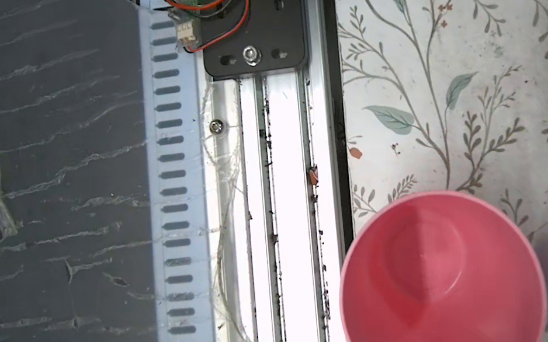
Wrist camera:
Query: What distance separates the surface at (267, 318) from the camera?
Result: 27.0 cm.
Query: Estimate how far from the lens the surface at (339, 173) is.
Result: 26.2 cm.
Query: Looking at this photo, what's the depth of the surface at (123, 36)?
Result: 31.0 cm.
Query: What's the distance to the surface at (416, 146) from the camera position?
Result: 24.3 cm.
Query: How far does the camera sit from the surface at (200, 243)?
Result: 28.5 cm.
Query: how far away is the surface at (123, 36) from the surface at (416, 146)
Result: 21.8 cm.
